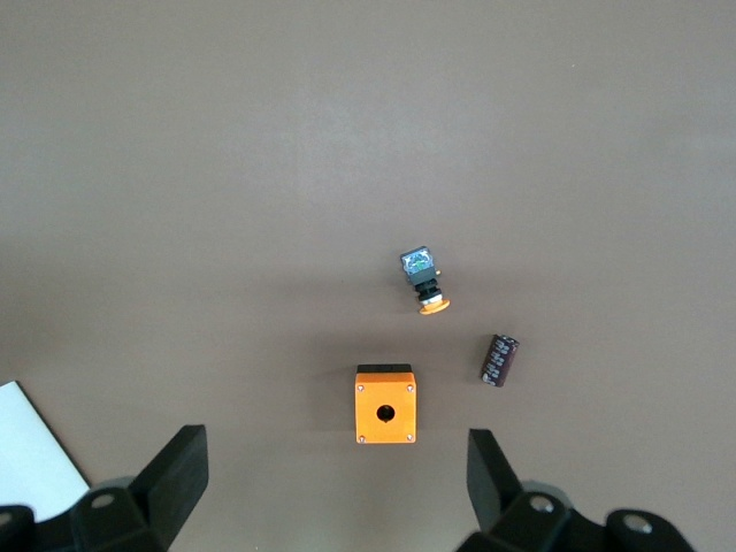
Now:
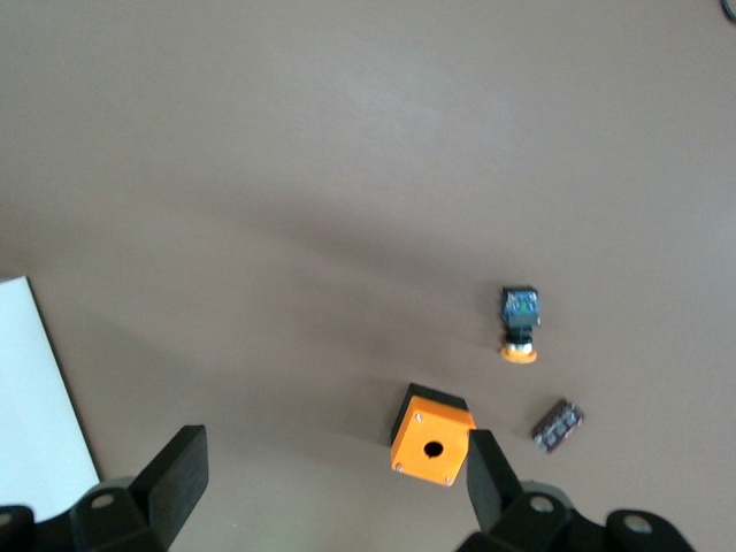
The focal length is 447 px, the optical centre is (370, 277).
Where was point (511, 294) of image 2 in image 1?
[405, 258]
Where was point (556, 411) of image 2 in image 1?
[492, 347]
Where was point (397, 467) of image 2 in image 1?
[361, 439]
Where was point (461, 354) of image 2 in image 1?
[390, 325]
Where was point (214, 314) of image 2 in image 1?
[174, 361]
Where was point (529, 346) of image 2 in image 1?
[439, 296]
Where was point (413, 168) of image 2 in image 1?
[287, 185]
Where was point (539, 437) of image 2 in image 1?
[485, 375]
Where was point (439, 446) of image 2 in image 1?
[390, 409]
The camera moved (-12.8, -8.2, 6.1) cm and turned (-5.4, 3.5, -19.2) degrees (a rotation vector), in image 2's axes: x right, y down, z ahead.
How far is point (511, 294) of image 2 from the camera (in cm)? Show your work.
In image 1: (405, 258)
Lens distortion: small
Without the rotation = (405, 258) rotated by (5.4, -3.5, 19.2) degrees = (390, 225)
Disparity in x = 390 - 511 = -121 px
Pixels from centre = 390 - 370 = 20 px
Depth = (focal length * move right - pixels from centre * move ahead) / disparity = (447 * (-12.8) - 20 * 6.1) / (-121) = (-5721.6 - 122) / (-121) = -5843.6 / (-121) = 48.3 cm
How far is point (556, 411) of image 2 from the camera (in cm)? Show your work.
In image 1: (492, 347)
Lens distortion: small
Without the rotation = (492, 347) rotated by (5.4, -3.5, 19.2) degrees = (440, 335)
Disparity in x = 440 - 556 = -116 px
Pixels from centre = 440 - 370 = 70 px
Depth = (focal length * move right - pixels from centre * move ahead) / disparity = (447 * (-12.8) - 70 * 6.1) / (-116) = (-5721.6 - 427) / (-116) = -6148.6 / (-116) = 53.0 cm
